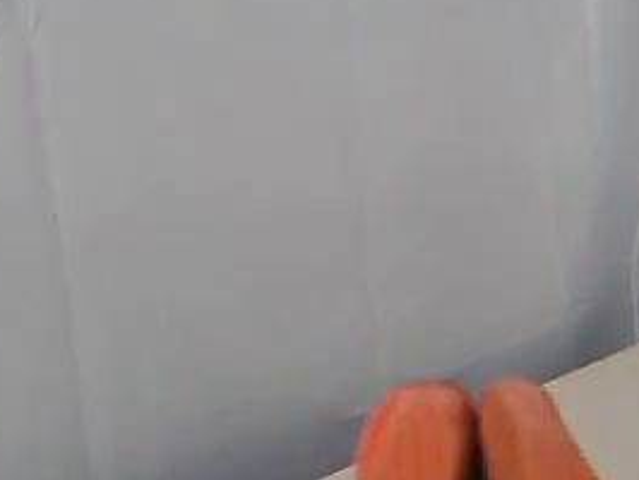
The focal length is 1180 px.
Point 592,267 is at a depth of 44.6 inches.
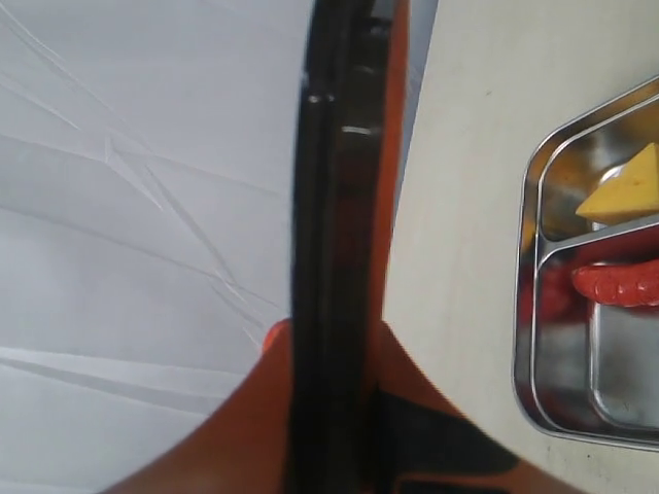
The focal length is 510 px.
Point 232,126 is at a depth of 28.7 inches.
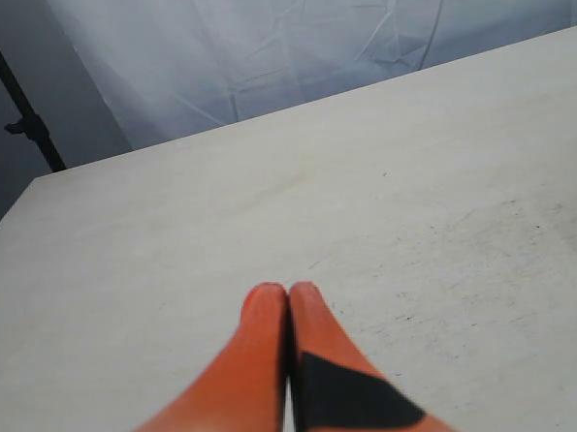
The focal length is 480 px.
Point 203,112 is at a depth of 29.8 inches.
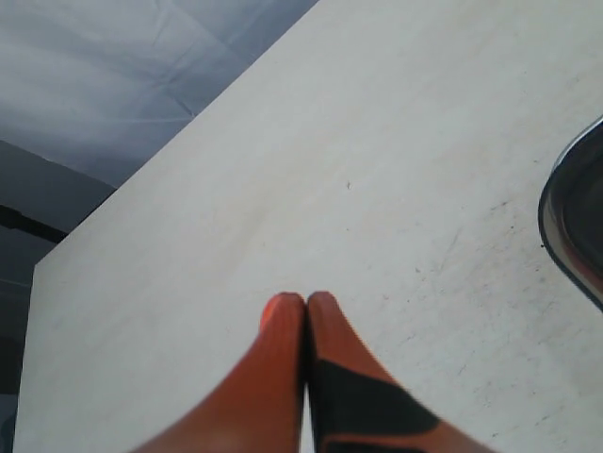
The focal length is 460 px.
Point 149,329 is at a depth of 17.9 inches.
